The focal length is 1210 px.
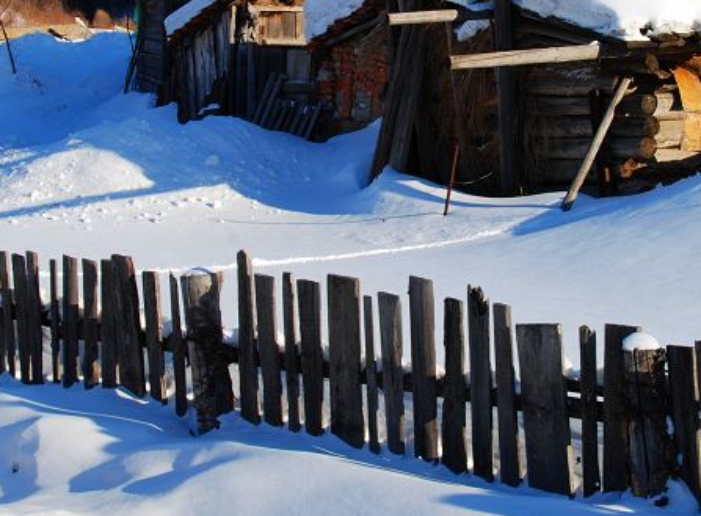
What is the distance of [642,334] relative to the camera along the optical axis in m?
5.05

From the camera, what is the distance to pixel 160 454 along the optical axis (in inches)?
242

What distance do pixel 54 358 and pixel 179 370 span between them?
49.0 inches

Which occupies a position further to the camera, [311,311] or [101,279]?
[101,279]

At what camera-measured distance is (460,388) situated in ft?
18.3

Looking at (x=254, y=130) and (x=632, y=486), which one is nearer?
(x=632, y=486)

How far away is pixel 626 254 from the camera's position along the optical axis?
32.2 ft

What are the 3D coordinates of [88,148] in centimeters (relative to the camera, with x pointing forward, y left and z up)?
(1751, 371, 157)

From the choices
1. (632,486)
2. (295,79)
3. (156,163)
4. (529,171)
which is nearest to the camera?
(632,486)

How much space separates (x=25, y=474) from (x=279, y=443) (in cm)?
129

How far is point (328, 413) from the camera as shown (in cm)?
630

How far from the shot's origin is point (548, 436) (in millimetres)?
5310

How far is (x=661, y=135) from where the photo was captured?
12.6 metres

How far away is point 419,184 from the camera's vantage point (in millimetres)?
14339

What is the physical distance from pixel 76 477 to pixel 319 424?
122 cm

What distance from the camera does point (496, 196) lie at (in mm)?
13851

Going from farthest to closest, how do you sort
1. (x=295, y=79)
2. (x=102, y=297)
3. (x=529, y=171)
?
(x=295, y=79), (x=529, y=171), (x=102, y=297)

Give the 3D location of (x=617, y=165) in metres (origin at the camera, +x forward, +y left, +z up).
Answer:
(13.04, -2.92, 1.01)

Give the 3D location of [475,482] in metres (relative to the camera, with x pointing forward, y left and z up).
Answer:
(5.54, -0.57, -1.02)

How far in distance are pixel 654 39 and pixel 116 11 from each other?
57480mm

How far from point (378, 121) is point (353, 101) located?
0.83 m

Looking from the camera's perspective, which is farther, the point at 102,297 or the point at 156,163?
the point at 156,163

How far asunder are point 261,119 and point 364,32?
3.52 metres
